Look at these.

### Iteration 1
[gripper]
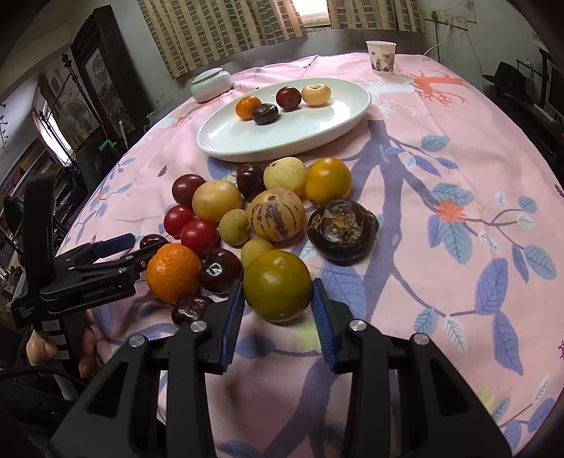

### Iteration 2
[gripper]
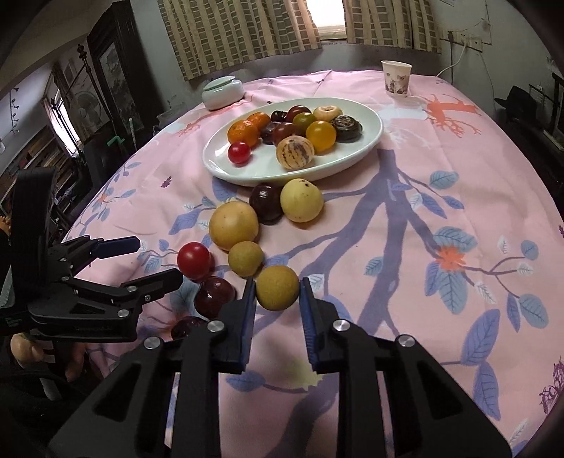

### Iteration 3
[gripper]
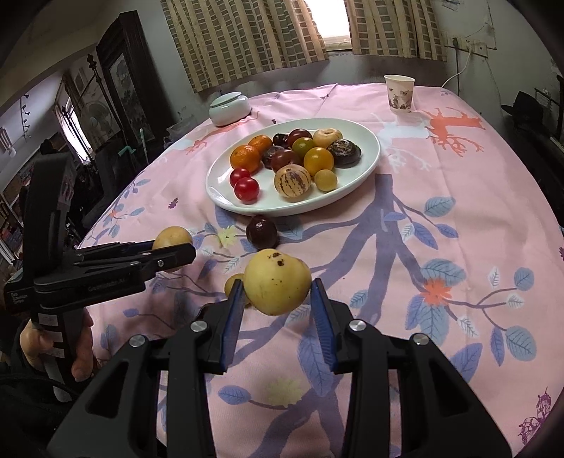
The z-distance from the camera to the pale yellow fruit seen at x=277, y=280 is 11 cm.
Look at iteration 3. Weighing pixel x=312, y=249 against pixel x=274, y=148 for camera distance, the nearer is pixel x=312, y=249.
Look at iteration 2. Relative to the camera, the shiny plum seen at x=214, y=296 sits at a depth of 15 cm.
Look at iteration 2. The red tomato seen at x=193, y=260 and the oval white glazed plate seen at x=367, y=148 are 20 cm apart.
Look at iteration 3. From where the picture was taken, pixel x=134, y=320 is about 19 cm away.
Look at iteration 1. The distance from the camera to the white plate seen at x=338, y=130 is 20 cm.
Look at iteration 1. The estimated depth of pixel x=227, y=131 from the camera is 32 cm.
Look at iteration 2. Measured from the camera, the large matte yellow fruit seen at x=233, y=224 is 18 cm away.
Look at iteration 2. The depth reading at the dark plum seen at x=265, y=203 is 20 cm.
